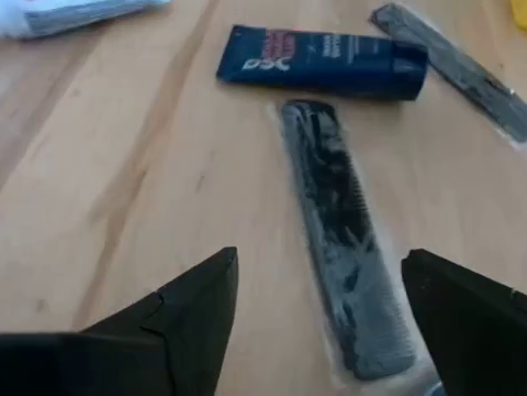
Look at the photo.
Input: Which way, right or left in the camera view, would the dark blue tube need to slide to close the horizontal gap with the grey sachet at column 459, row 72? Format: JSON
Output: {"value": "right"}
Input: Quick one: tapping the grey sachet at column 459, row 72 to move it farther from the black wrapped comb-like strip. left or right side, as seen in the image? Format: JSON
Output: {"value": "left"}
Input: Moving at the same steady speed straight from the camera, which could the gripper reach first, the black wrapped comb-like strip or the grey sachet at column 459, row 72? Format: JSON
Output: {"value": "the black wrapped comb-like strip"}
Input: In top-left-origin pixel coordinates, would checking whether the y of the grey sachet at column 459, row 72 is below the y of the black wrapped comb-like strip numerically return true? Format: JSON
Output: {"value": "yes"}
